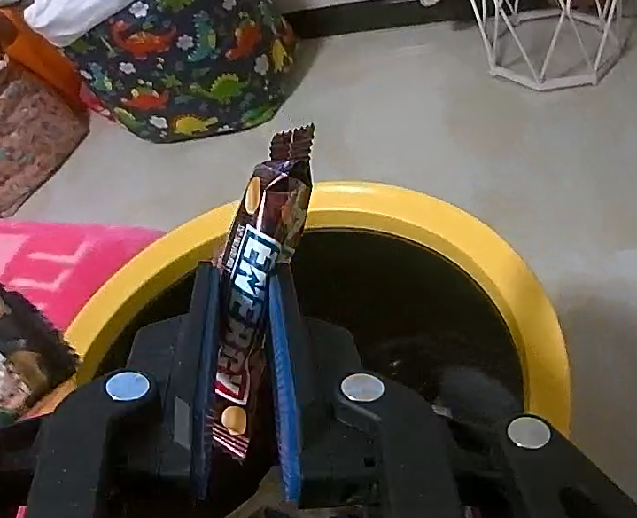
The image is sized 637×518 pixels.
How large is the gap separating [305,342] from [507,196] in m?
0.927

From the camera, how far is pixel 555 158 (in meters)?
0.960

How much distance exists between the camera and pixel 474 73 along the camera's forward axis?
1190 mm

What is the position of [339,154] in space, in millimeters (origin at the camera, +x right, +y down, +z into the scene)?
(47, -223, 1160)

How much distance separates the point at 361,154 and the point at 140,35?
0.542m

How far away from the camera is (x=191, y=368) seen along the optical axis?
0.296 ft

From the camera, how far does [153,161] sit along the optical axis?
52.96 inches

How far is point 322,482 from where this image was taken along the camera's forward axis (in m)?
0.073

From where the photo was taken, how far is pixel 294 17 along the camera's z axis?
1446 millimetres

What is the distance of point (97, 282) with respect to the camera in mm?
376

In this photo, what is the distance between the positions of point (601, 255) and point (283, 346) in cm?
85.2

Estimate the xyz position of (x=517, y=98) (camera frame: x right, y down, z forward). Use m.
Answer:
(0.443, -0.326, 1.094)

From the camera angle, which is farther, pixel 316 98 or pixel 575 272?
pixel 316 98

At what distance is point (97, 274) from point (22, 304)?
0.222 m

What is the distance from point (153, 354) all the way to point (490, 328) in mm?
216

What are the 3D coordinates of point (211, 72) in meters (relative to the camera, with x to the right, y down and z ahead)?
(-0.240, -0.419, 1.160)

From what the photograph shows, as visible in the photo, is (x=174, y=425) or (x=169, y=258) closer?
(x=174, y=425)

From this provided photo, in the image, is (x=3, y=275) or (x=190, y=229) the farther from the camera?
(x=3, y=275)

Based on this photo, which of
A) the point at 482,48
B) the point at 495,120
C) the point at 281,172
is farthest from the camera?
the point at 482,48

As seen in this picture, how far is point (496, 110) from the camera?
3.591 ft

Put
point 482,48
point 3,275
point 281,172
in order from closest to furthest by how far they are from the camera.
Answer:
point 281,172 → point 3,275 → point 482,48

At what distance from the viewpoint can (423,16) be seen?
4.407 ft

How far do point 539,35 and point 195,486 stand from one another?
1.329 metres
